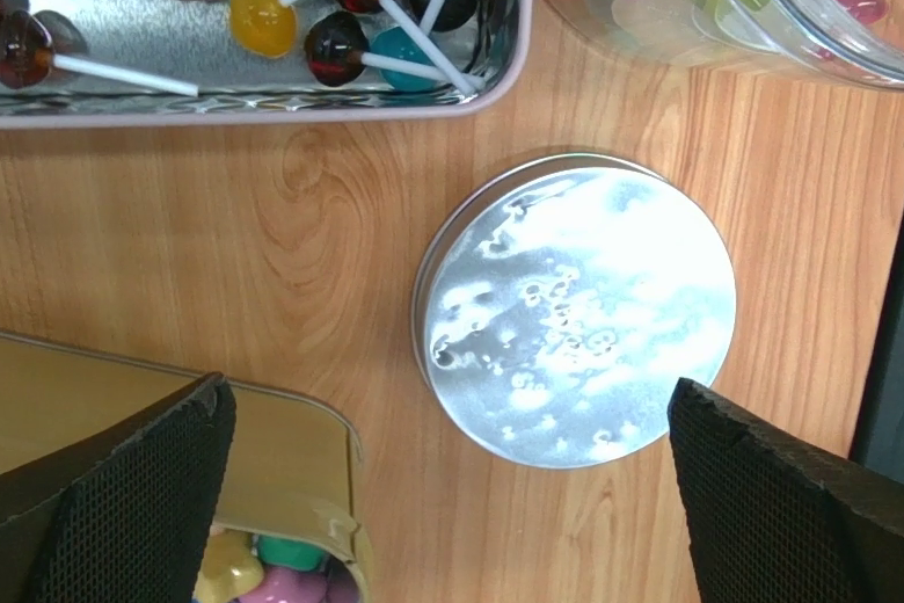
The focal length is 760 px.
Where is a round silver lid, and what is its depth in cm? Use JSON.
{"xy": [575, 296], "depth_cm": 19.3}
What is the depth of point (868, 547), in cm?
7.8
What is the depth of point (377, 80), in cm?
16.6
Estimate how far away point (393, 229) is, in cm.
19.1
